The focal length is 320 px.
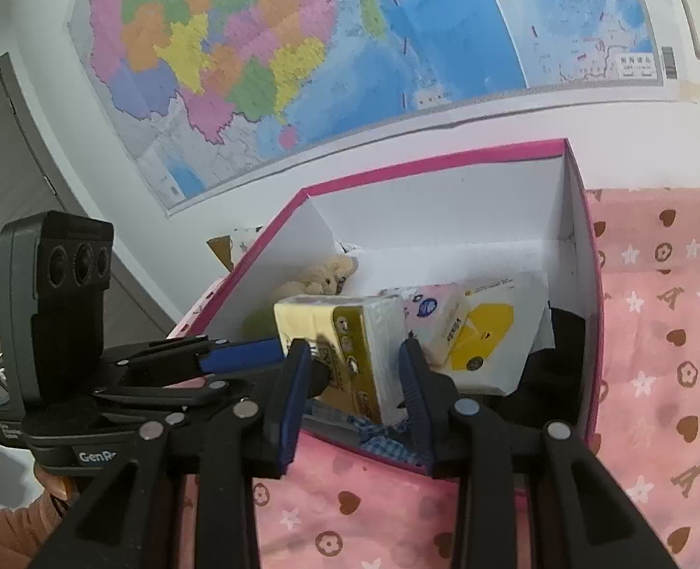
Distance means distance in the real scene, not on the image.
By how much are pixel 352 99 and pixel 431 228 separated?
15.8 cm

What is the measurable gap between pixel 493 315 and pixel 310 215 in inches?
10.01

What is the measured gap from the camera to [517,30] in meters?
0.161

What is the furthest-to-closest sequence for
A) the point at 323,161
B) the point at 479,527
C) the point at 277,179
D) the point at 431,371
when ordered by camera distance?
the point at 277,179, the point at 323,161, the point at 431,371, the point at 479,527

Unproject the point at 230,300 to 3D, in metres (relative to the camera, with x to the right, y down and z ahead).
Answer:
(-0.116, 0.016, 0.295)

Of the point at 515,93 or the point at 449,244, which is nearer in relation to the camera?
the point at 515,93

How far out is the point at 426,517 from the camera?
16.3 cm

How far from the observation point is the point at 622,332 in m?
0.173

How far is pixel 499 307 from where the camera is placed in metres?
0.189

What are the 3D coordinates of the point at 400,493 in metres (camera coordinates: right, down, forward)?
(0.034, 0.145, 0.183)

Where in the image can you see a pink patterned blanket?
(674, 358)

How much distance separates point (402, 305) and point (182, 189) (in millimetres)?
609

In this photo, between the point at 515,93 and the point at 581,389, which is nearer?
the point at 581,389

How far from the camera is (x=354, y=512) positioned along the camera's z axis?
0.606ft

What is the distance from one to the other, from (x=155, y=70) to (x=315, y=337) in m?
0.519

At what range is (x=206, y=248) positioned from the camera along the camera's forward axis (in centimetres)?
71.1

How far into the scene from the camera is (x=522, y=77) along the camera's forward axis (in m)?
0.190

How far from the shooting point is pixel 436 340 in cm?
18.1
